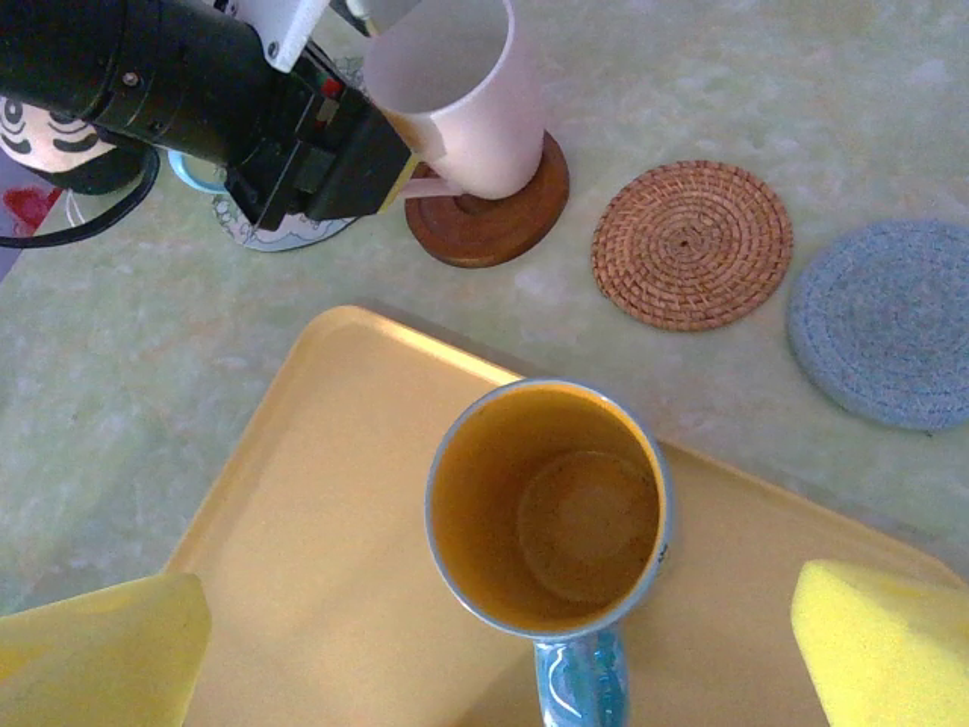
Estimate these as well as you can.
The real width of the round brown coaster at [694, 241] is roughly 4.2 in.
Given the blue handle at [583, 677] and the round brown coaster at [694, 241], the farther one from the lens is the round brown coaster.
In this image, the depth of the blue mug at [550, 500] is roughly 11.9 in.
